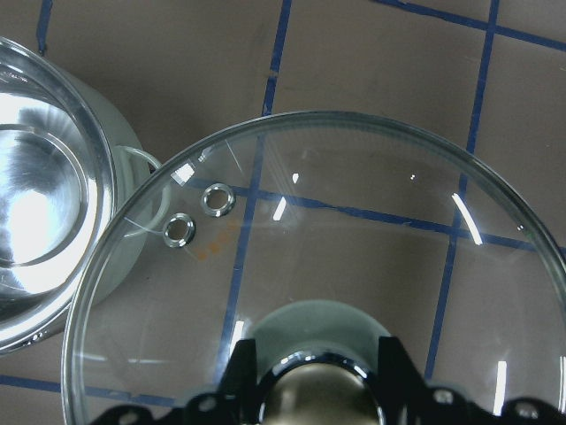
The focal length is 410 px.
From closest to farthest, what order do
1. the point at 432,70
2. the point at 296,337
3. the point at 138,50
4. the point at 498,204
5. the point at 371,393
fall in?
the point at 371,393, the point at 296,337, the point at 498,204, the point at 138,50, the point at 432,70

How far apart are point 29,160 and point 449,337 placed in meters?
0.472

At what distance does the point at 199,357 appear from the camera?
40.1cm

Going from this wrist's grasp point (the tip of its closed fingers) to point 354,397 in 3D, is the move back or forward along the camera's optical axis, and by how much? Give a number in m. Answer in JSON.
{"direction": "back", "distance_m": 0.035}

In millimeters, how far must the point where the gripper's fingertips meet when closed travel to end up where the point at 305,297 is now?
282

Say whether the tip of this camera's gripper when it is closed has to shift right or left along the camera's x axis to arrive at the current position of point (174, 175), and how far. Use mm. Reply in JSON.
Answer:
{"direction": "left", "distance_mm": 67}

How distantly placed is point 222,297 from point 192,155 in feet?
0.812

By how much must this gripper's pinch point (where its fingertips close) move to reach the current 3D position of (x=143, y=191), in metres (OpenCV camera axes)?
(-0.081, -0.068, 0.041)

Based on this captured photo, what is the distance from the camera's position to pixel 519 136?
47.7 cm

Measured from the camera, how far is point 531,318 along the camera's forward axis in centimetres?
43.3

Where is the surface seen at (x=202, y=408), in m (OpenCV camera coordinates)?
(-0.021, 0.051, 0.108)

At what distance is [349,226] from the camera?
17.54 inches

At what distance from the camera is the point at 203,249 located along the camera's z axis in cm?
40.7

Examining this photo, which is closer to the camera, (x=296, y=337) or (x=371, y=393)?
(x=371, y=393)

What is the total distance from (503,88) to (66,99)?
45.1cm

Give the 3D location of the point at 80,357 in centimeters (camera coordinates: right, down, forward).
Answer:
(-9.8, 7.0, 19.7)

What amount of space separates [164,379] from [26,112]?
0.274 metres

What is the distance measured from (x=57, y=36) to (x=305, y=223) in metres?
0.320

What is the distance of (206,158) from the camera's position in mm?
210

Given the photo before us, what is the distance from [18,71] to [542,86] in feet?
1.748

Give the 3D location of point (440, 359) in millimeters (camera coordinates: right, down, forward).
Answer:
(176, 166, 464)

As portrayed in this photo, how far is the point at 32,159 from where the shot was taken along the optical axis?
380mm

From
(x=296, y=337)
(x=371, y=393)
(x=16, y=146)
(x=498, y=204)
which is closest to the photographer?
(x=371, y=393)

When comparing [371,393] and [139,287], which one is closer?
[371,393]

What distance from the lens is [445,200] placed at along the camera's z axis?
0.456m

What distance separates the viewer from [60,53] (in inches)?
16.66
